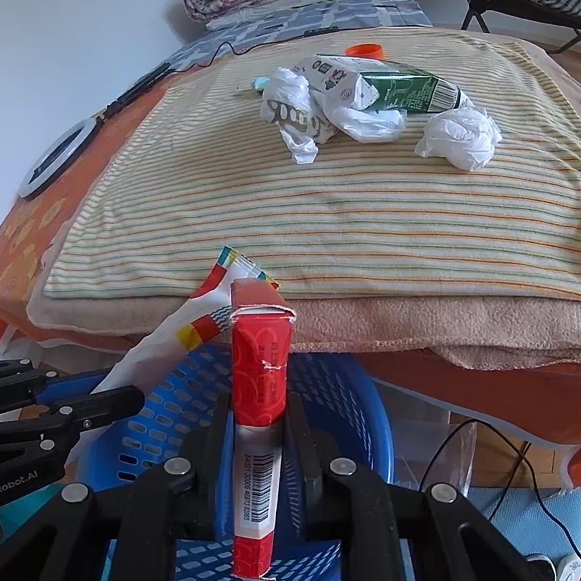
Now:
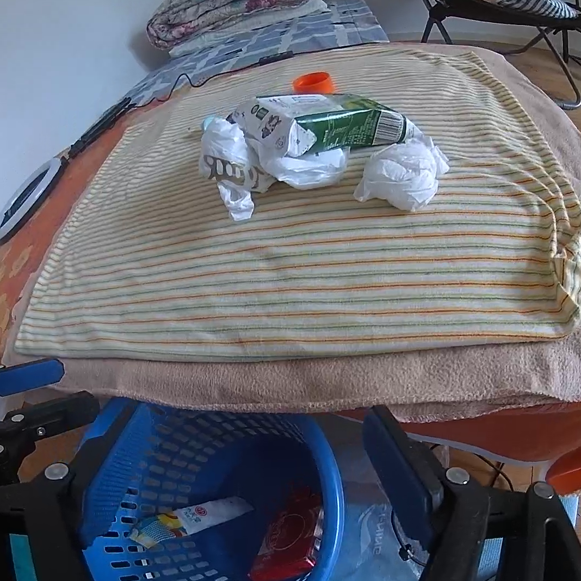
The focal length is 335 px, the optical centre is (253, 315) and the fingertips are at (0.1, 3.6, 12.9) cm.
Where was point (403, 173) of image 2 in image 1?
[464, 133]
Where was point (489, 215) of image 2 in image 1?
[540, 184]
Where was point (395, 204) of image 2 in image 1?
[454, 162]
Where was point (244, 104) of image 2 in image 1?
[303, 62]
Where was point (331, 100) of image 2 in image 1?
[389, 66]
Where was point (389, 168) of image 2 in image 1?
[451, 127]
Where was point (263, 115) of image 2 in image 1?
[326, 69]
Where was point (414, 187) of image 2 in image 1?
[474, 147]
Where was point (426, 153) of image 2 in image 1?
[484, 119]
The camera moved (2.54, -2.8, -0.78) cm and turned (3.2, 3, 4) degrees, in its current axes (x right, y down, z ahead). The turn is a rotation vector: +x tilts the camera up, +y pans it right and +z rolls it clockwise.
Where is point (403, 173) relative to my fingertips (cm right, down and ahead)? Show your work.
In image 1: (464, 133)
Lens distortion: too large to triangulate
Depth by eye ≈ 18.4 cm
Right of the camera ≈ 9.6 cm
Down from the camera ≈ -9.0 cm
From the fingertips = (right, down, depth) - fingertips = (9.6, -9.0, 18.4) - (0.1, 3.6, 12.9) = (9.5, -12.6, 5.5) cm
If I closed now, would that point be between the fingertips? no
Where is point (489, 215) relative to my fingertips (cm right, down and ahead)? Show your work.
In image 1: (540, 184)
Lens distortion: too large to triangulate
Depth by eye ≈ 17.7 cm
Right of the camera ≈ 15.9 cm
Down from the camera ≈ -6.7 cm
From the fingertips = (right, down, depth) - fingertips = (15.9, -6.7, 17.7) - (0.1, 3.6, 12.9) = (15.8, -10.3, 4.8) cm
If I closed now, would that point be between the fingertips? no
